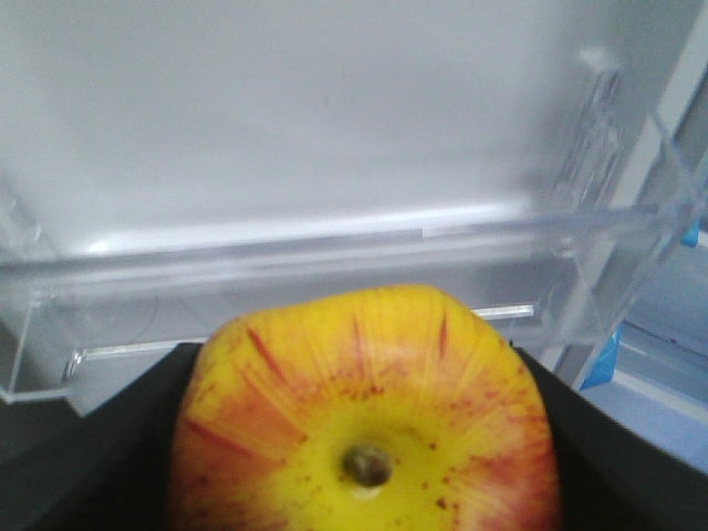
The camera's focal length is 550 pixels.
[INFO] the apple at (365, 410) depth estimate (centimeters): 8.3
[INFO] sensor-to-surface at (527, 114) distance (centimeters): 27.8
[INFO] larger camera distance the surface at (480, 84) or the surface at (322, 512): surface at (480, 84)
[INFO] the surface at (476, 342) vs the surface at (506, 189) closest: surface at (476, 342)
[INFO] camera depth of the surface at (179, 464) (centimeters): 7.7
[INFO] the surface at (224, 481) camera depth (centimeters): 8.1
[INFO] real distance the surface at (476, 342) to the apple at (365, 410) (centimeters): 2.2
